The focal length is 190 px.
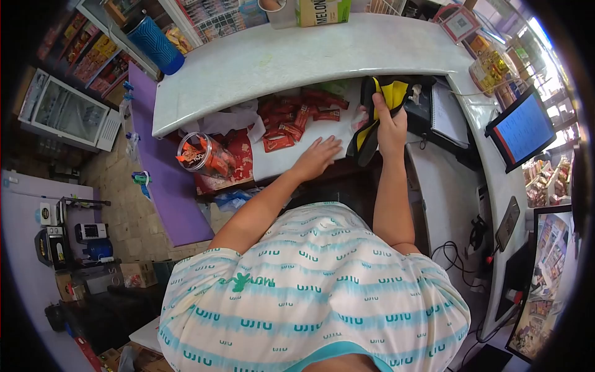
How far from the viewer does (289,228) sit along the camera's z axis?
33.2 centimetres

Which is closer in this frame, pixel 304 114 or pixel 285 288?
pixel 285 288

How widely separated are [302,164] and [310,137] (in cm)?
15.1

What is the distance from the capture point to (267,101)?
0.556 m

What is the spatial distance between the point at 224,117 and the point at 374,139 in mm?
452

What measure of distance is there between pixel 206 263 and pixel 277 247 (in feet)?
0.358

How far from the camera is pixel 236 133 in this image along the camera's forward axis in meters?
0.569

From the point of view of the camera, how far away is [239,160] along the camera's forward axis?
567 mm

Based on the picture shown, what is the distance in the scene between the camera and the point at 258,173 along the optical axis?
21.96 inches

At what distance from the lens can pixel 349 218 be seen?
0.398 meters

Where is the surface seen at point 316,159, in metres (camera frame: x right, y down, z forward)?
(0.053, -0.078, 0.489)

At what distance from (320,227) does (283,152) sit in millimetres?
317

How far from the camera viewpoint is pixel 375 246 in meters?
0.247

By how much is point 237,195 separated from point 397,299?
0.561m

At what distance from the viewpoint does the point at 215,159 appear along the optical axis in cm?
42.7

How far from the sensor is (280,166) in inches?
21.85

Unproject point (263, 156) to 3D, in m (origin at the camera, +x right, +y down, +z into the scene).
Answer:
(-0.095, -0.099, 0.560)

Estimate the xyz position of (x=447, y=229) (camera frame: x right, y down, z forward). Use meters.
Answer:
(0.527, 0.137, 0.497)

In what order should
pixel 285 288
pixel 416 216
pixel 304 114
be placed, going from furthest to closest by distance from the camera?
pixel 416 216 → pixel 304 114 → pixel 285 288

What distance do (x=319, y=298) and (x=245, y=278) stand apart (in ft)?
0.293

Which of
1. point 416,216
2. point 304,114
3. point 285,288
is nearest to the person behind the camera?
point 285,288

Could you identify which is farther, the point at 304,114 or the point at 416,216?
the point at 416,216
